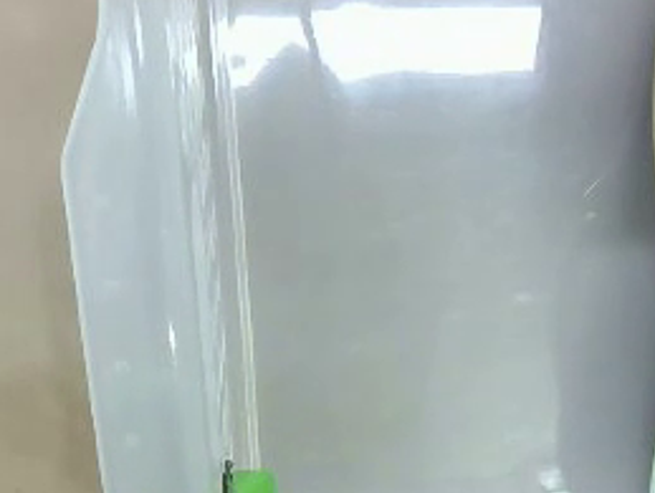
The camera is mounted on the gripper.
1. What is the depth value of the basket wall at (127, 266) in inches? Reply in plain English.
The depth is 4.0 inches.
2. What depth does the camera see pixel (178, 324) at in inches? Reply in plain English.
Approximately 4.3 inches.
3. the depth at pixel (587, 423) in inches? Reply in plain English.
It's about 8.0 inches away.
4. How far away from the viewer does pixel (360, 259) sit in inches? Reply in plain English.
It's about 7.3 inches away.
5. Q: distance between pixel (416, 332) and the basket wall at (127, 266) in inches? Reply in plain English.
Around 3.9 inches.
